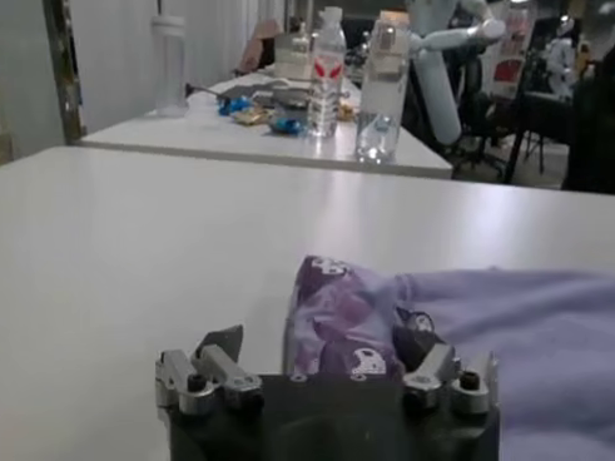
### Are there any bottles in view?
Yes, there are clear bottles on the table in the background.

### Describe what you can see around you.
My dark gripper with metal linkages is over a white table, close to a purple cloth with a printed design. Behind it is another white table holding clear bottles and some small blue and gold items. Further back there are pale robot arms, chairs and a dim room.

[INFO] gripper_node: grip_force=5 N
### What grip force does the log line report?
5 N

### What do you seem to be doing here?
I seem to be handling a purple piece of fabric on the table, perhaps to fold or move it.

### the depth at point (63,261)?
0.296 m

